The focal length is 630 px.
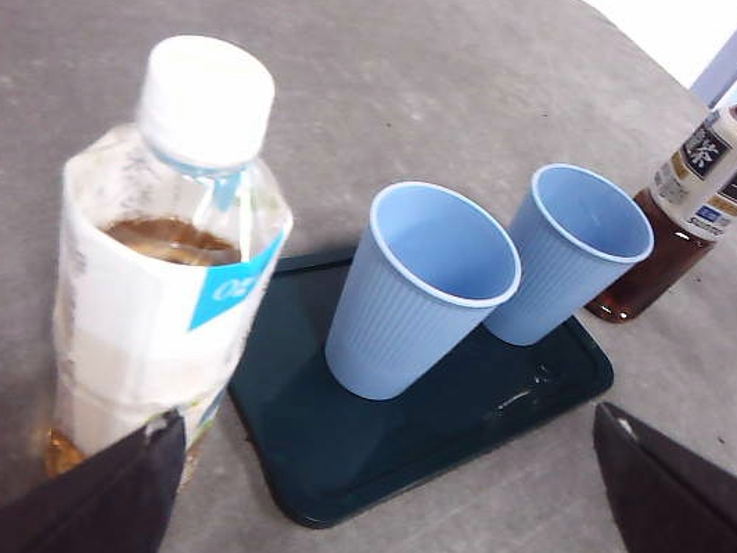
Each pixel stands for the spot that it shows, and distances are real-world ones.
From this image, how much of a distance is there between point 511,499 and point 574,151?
0.430 m

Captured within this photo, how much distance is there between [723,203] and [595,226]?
78 millimetres

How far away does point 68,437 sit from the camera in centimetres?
24.2

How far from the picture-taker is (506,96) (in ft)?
2.307

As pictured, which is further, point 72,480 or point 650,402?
point 650,402

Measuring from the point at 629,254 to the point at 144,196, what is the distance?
307 millimetres

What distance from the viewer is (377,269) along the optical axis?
299 mm

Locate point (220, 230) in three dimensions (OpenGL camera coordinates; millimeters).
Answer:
(-39, 12, -170)

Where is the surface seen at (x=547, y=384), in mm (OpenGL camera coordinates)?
(122, -74, -426)

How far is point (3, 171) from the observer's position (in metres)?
0.386

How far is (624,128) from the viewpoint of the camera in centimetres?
75.6

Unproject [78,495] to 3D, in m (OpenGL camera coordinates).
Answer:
(-0.041, -0.031, -0.091)

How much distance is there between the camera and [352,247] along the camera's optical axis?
1.479 feet

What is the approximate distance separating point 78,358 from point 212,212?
0.073 metres

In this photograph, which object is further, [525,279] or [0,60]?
[0,60]

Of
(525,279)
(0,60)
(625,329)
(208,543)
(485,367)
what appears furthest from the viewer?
(625,329)

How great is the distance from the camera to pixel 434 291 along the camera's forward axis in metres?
0.285

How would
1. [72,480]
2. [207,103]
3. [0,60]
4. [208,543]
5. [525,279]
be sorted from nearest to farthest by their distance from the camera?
[72,480]
[207,103]
[208,543]
[525,279]
[0,60]

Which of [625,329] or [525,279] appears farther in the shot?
[625,329]

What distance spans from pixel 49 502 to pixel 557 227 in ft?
1.020

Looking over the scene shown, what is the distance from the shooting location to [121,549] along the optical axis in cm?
10.1

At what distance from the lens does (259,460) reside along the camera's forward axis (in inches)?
12.70

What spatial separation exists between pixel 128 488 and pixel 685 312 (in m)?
0.550
